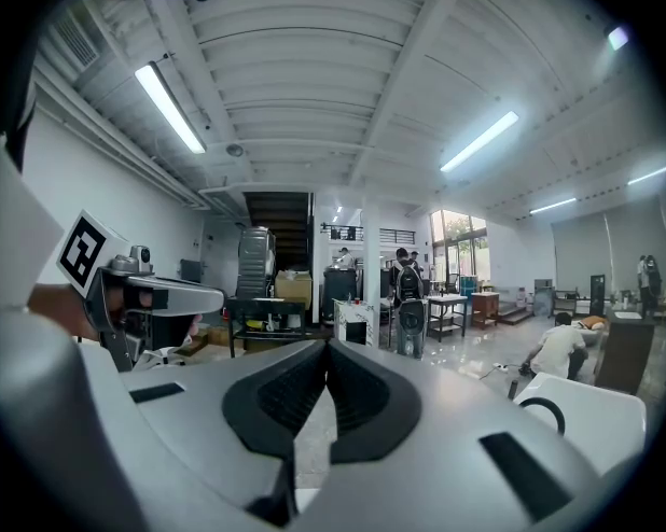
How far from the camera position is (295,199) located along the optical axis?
10.109 ft

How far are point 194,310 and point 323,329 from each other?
103.47 inches

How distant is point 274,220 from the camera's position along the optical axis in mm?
3365

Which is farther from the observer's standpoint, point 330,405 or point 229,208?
point 229,208

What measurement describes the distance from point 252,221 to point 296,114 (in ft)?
7.993

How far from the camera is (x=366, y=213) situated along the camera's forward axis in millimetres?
2623

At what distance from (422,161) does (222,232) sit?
517.3cm

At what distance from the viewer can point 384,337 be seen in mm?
2726

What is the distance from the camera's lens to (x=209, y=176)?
7.604 feet

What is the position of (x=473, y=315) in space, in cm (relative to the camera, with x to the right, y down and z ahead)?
(320.8, 114.2, 299.6)

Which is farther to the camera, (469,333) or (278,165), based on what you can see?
(469,333)

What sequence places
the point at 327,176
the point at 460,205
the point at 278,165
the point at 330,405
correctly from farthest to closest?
the point at 460,205 > the point at 327,176 > the point at 278,165 > the point at 330,405

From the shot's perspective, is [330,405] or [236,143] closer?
[330,405]

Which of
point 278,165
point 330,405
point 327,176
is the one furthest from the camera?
point 327,176

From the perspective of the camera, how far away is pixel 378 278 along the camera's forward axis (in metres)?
2.553

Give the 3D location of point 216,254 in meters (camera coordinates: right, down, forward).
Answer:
(-3.270, -0.299, 3.985)

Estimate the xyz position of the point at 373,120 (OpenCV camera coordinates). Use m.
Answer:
(0.442, -1.570, 1.371)

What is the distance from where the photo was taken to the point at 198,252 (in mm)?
3248

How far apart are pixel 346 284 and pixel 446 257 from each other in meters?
4.011

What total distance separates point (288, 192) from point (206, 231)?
250.1cm

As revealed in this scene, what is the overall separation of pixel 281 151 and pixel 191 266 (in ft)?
9.338

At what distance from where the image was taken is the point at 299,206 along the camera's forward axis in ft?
10.418

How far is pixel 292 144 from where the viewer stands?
6.155 ft
